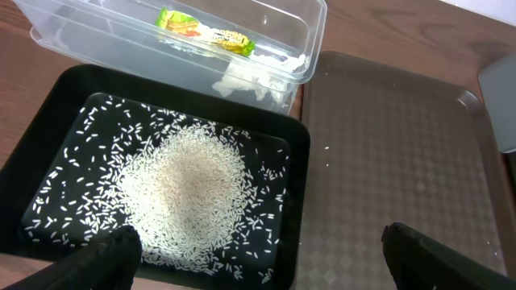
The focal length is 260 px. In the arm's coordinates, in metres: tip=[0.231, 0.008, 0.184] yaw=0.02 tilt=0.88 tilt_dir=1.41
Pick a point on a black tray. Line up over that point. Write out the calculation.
Black tray: pixel (86, 80)
Spot straight below the gripper: (217, 250)
Error right in the image ~ -0.158 m
Error up in the image ~ 0.169 m
Image right, in the arm's axes = (cos(yaw), sin(yaw)) = (cos(0.02), sin(0.02)) = (1.000, 0.020)
Image up, in the arm's axes = (-sin(yaw), cos(yaw)) = (-0.020, 1.000)
Move = error right * image right + error up * image up = -0.158 * (1.000, 0.020) + 0.169 * (-0.020, 1.000) = (-0.161, 0.166) m
Goal = tip + move = (0.231, 0.008) + (-0.161, 0.166) = (0.070, 0.174) m
Distance to move = sqrt((-0.161)**2 + 0.166**2) = 0.231 m
Lined up to begin with (within 0.02 m)? 0.231 >= 0.02, so no
